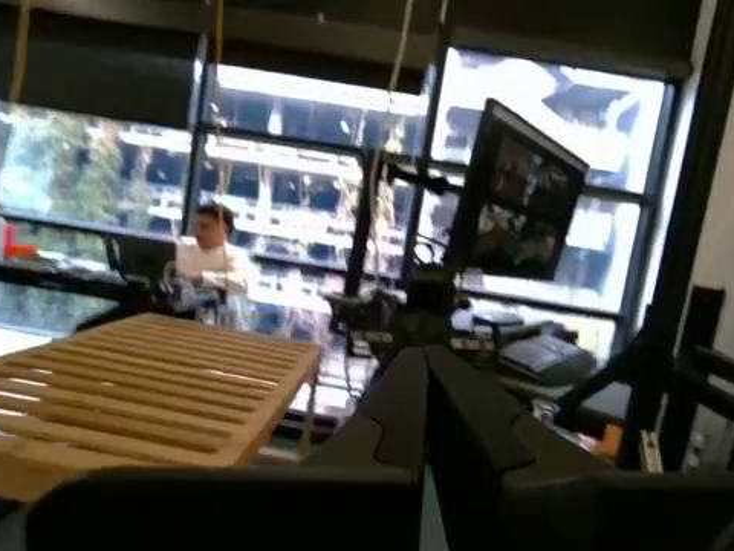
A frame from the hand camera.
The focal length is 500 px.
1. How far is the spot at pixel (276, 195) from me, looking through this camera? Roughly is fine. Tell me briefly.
Roughly 3.3 m from the viewpoint.
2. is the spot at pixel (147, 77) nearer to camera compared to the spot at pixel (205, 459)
no
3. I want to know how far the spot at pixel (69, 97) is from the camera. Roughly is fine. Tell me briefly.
Close to 3.3 m.
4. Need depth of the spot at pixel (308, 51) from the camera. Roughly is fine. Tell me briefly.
The spot at pixel (308, 51) sits about 3.2 m away.
